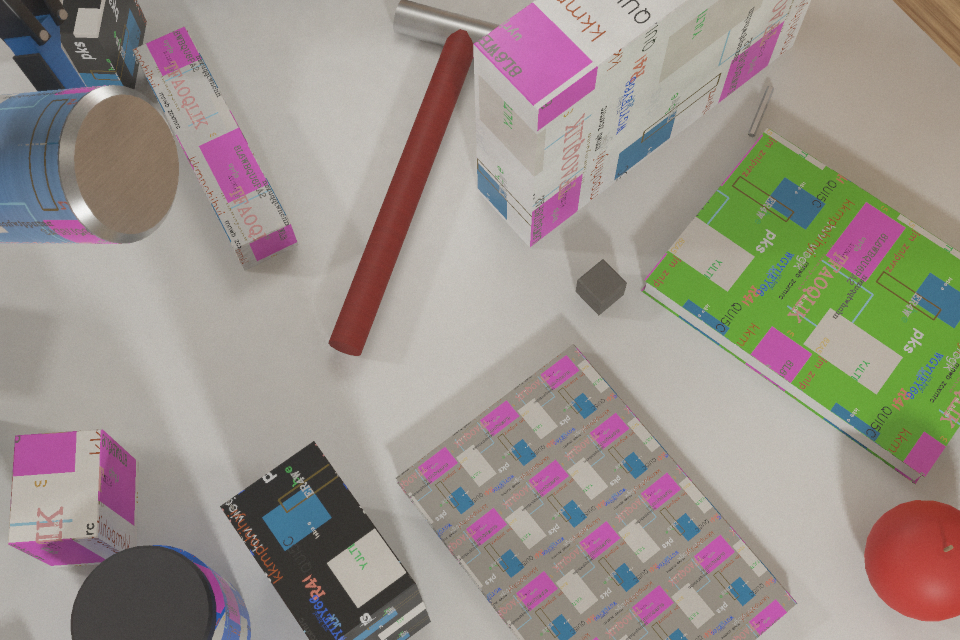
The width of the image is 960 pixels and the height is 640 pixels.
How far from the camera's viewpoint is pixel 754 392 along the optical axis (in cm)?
85.8

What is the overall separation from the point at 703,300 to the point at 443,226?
0.198 meters

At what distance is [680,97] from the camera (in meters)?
0.871

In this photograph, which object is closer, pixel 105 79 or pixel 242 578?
pixel 242 578

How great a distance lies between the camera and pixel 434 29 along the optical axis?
94.2 cm

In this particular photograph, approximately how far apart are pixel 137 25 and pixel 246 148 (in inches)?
6.10

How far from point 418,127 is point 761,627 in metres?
0.428

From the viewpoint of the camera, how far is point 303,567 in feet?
2.158

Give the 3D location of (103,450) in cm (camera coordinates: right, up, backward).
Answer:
(-23.6, -8.2, -76.5)

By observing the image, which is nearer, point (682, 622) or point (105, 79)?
point (682, 622)

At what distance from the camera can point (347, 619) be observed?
648 millimetres

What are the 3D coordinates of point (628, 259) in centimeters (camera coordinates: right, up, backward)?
(10.9, 4.4, -89.6)

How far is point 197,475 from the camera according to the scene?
84.2 centimetres

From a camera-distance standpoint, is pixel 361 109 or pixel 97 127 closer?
pixel 97 127

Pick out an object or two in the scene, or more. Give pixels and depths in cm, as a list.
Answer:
- box (104, 40): 87.9 cm

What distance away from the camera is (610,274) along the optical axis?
0.865m

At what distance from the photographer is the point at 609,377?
0.864 meters

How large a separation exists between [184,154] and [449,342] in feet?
0.836
